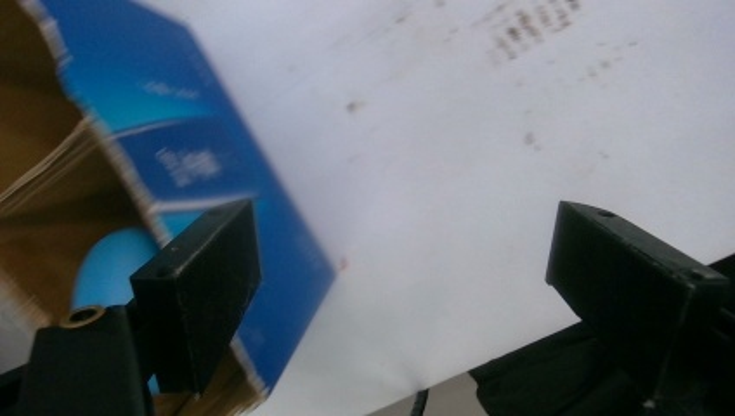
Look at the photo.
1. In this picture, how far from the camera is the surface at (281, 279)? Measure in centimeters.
24.6 cm
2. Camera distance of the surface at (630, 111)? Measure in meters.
0.282 m
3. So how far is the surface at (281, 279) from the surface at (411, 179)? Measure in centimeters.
13.4 cm
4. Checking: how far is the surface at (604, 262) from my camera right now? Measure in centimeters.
8.1 cm
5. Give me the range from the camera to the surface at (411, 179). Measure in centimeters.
31.2 cm
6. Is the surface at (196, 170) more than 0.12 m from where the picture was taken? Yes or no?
yes
